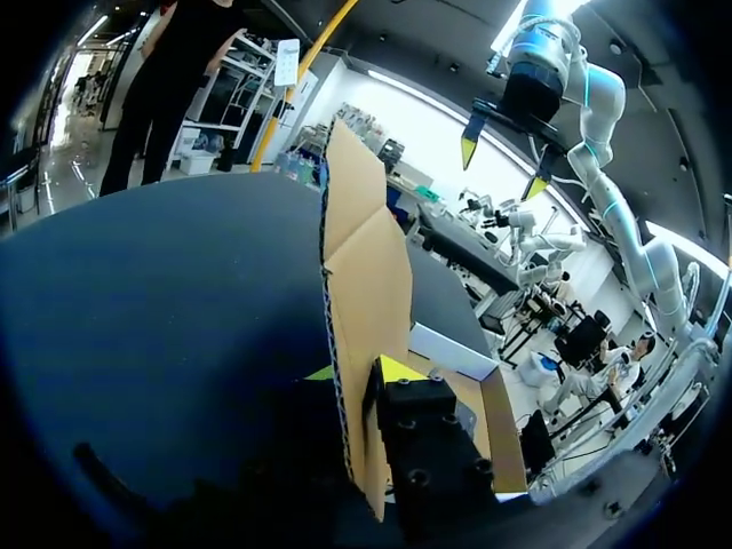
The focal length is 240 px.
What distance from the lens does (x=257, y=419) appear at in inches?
5.17

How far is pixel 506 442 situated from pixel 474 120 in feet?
1.230

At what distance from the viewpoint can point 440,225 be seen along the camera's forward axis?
60.08 inches

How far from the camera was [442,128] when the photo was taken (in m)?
4.077

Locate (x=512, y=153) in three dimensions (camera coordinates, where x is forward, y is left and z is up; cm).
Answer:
(384.8, -293.6, 231.9)

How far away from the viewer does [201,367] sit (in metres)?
0.138

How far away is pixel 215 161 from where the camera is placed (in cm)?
259.5

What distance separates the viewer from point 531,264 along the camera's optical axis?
70.59 inches

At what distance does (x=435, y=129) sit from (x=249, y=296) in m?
4.997

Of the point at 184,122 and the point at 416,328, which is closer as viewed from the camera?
the point at 416,328

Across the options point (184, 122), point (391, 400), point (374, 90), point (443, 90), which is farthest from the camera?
point (374, 90)

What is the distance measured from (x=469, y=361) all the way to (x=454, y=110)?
4.823 metres

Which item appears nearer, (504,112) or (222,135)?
(504,112)

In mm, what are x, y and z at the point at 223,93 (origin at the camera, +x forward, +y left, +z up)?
(2004, 1799, 2185)

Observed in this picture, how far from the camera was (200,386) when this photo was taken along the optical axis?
0.126m

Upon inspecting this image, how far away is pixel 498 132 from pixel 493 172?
86.3 cm

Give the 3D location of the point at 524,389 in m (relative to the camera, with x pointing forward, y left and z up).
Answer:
(1.796, -1.547, -1.200)

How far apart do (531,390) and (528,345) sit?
120.1 cm

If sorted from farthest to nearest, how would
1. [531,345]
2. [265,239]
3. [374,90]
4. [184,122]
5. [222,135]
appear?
[374,90] → [531,345] → [222,135] → [184,122] → [265,239]

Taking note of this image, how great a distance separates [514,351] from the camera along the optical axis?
194.9 centimetres

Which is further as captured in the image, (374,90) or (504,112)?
(374,90)

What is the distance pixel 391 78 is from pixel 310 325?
16.776ft

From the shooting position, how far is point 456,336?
1.212 feet
